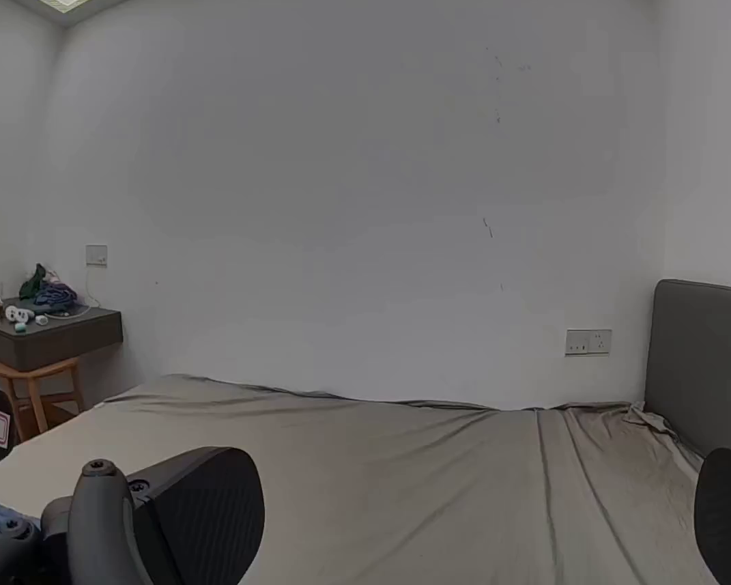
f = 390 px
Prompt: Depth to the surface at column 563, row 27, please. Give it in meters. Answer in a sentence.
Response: Looking through the camera, the surface at column 563, row 27 is about 1.12 metres away.

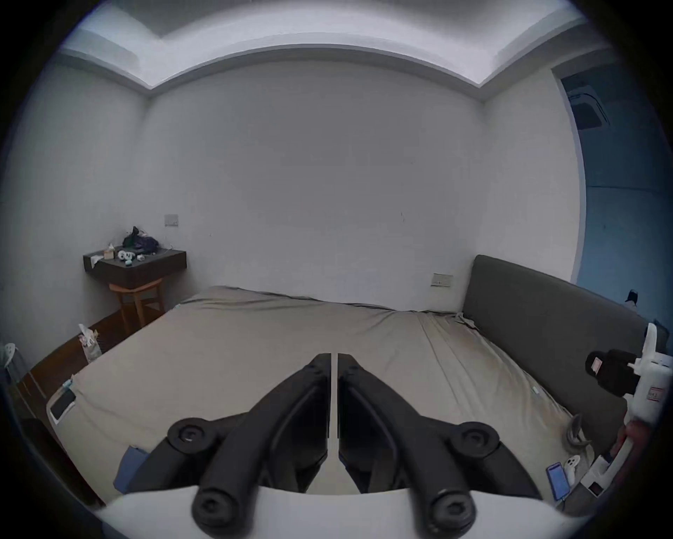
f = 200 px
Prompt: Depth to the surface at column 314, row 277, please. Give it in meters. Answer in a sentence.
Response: Looking through the camera, the surface at column 314, row 277 is about 1.38 metres away.

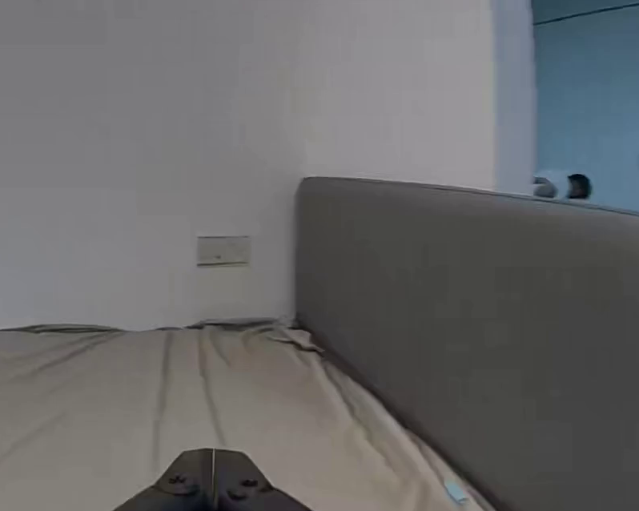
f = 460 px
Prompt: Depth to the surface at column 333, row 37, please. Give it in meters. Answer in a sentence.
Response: Looking through the camera, the surface at column 333, row 37 is about 1.33 metres away.

